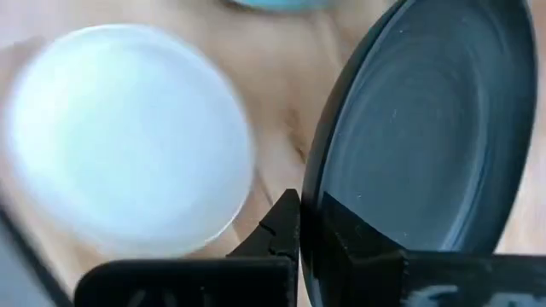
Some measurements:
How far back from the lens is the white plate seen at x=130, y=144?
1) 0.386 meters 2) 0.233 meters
2
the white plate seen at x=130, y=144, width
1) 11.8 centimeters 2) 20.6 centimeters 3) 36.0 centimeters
2
